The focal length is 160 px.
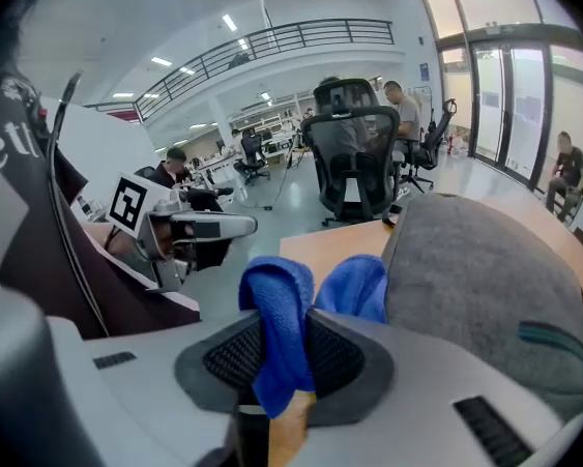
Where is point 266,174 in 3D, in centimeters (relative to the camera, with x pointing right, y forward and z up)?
(-57.3, 347.8, 138.0)

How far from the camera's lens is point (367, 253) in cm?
30.9

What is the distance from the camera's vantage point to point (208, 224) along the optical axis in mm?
171

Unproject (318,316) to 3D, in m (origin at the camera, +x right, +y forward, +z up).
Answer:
(0.018, 0.094, -0.053)

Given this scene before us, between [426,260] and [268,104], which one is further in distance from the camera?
[268,104]

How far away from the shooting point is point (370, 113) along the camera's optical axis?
58.3cm

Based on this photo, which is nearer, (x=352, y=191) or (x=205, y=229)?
(x=205, y=229)

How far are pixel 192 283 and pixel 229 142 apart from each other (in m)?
3.854

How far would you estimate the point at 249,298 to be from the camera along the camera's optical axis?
0.337 ft

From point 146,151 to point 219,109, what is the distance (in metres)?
2.297

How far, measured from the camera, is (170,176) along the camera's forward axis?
4.276ft

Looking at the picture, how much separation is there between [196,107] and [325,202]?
488.2 cm

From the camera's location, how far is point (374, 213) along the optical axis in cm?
96.6

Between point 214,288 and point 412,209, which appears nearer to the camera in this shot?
point 412,209

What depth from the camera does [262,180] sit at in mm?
3384

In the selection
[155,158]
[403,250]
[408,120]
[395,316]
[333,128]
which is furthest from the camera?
[155,158]

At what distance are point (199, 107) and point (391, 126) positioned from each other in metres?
5.117

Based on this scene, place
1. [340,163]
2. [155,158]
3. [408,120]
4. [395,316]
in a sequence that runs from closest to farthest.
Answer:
[395,316]
[340,163]
[408,120]
[155,158]

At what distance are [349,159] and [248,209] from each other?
72.03 inches

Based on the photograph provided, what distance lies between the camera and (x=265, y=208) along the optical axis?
2219mm

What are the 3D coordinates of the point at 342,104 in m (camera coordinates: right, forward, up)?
(0.240, 0.582, 0.595)

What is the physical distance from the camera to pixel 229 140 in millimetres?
3693

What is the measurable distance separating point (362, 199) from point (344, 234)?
669 millimetres
